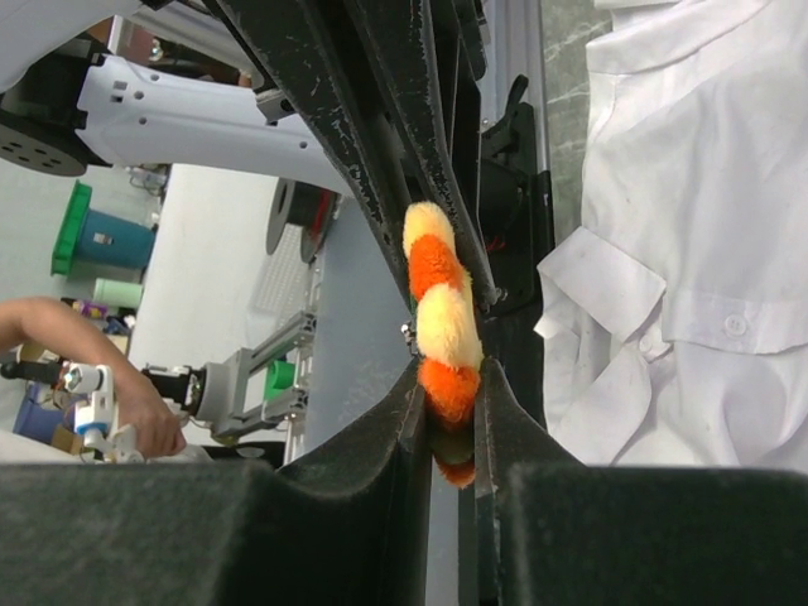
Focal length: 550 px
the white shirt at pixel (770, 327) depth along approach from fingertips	3.5 inches
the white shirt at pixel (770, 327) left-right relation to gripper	right
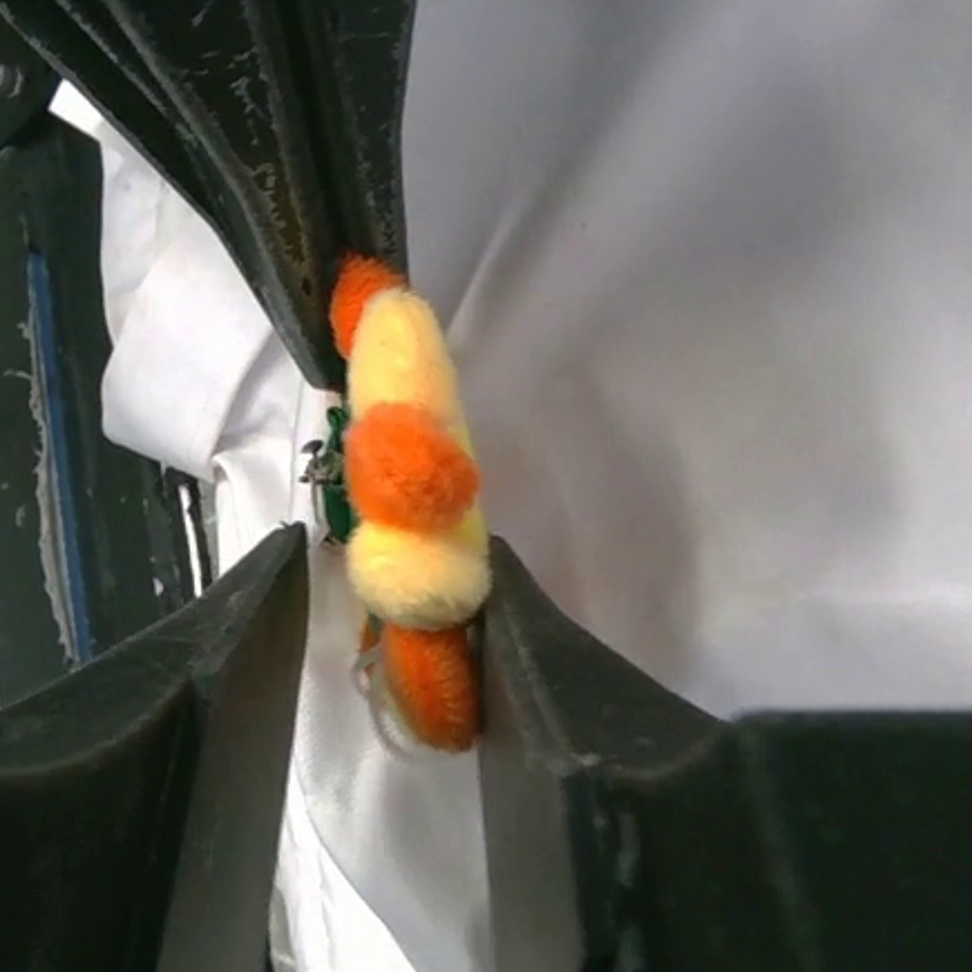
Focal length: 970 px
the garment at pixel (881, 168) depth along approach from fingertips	1.8 inches
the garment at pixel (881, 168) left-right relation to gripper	right
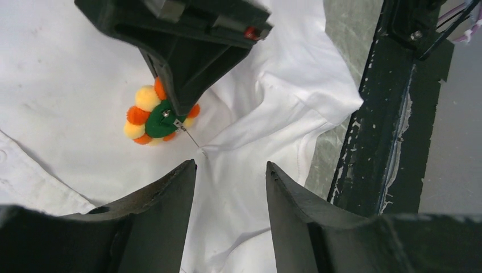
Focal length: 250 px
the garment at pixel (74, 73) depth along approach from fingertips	3.8 inches
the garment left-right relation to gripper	left
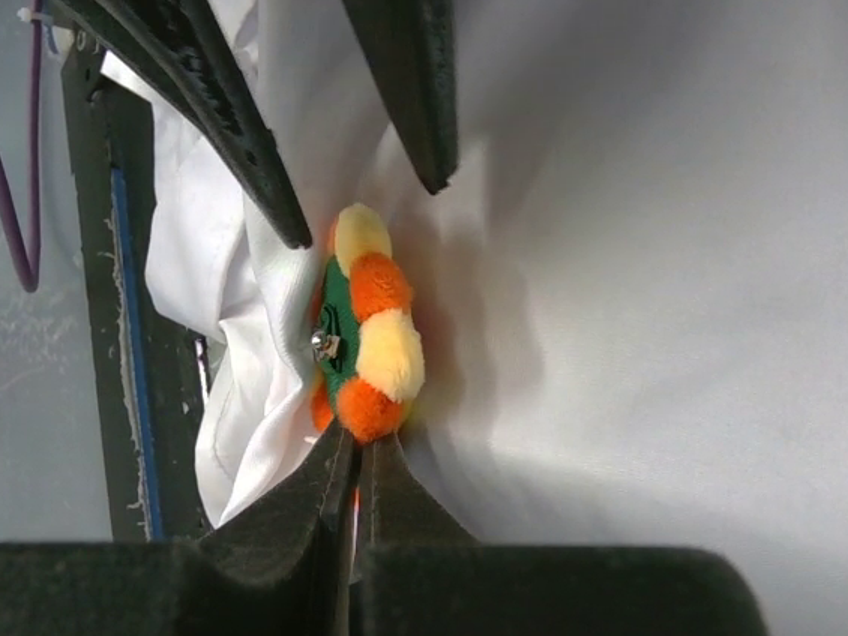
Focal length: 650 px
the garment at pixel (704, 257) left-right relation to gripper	right
